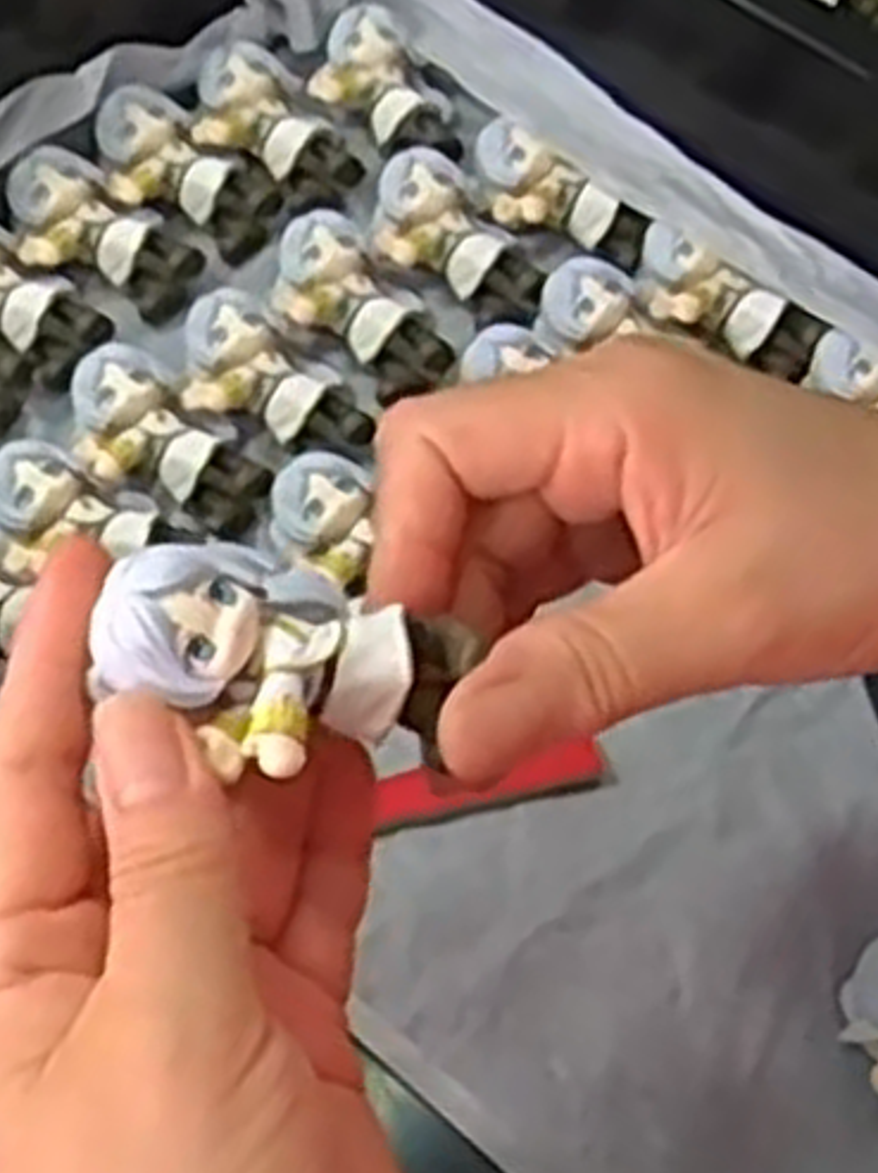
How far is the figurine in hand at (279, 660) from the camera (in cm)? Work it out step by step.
Opposite edges: (93, 607), (434, 740)
Real span ≈ 6.1 cm
Apparent span = √((434 − 93)² + (740 − 607)²) = 366 px
Focal length ≈ 1680 px
Distance = focal length × real span ÷ apparent span = 1680 × 6.1 ÷ 366 = 28.0 cm
